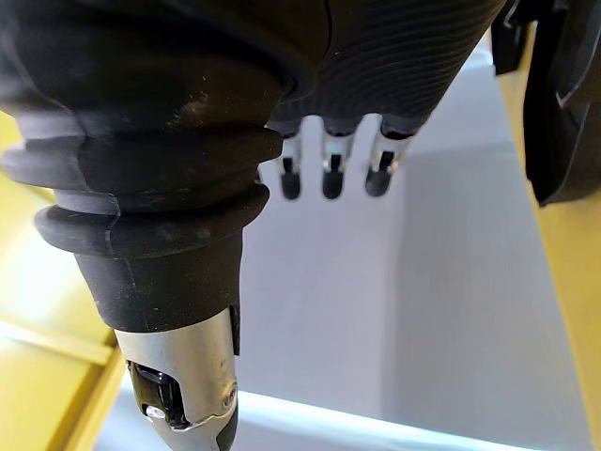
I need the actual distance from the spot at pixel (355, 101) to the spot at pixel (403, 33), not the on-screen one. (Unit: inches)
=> 1.1 inches
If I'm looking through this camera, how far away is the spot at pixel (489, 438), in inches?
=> 20.6 inches
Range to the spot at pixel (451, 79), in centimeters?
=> 8.9 centimeters
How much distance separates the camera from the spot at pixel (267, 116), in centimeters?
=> 6.7 centimeters
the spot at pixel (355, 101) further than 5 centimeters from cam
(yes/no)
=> yes
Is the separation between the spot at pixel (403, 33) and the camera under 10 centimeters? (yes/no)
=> yes
